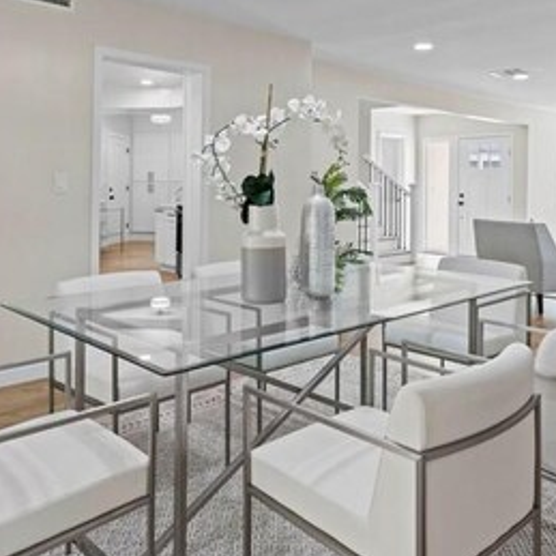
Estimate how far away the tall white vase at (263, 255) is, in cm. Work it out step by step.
Endpoints: (264, 205), (263, 305)
Actual size ≈ 37.8 cm
Size in the image = √((264 - 263)² + (305 - 205)²) = 100 px
Focal length ≈ 620 px
Distance = focal length · actual size / size in the image = 620 · 37.8 / 100 = 234.4 cm
